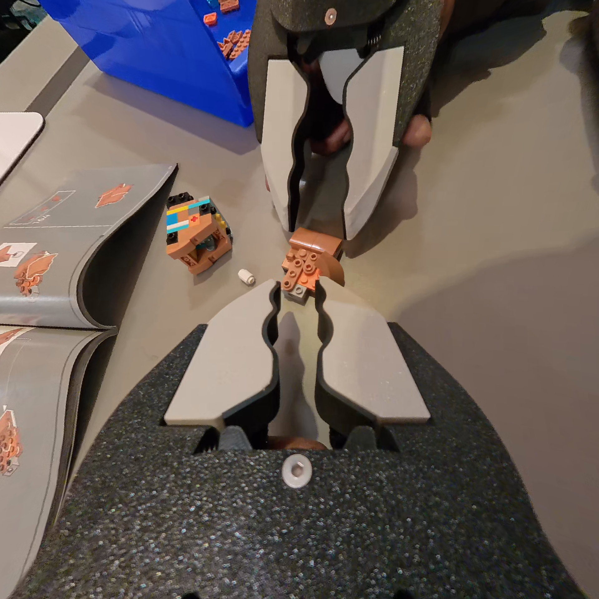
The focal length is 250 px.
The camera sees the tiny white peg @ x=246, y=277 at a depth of 178 mm.
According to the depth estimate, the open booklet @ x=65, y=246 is 177 mm from the camera.
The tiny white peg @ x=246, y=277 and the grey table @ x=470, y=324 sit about 145 mm from each other.
